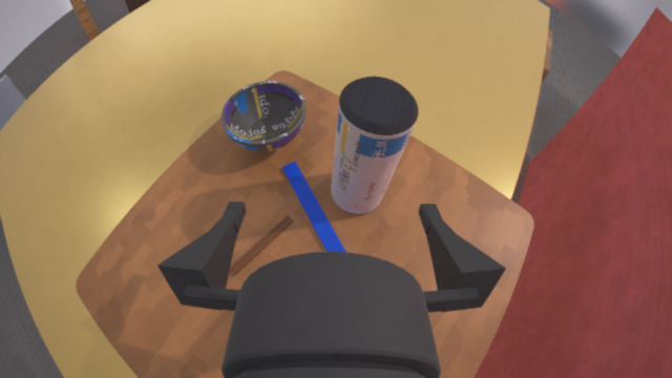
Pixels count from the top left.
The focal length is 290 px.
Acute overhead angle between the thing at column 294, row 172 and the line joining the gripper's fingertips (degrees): 61 deg
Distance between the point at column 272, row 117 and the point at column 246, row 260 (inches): 7 inches
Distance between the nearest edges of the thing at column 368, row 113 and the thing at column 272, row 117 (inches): 2 inches
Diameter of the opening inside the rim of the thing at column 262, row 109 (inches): 3 inches
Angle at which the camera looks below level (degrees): 62 deg
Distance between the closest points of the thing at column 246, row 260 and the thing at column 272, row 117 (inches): 3 inches
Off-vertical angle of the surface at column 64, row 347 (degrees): 90 deg
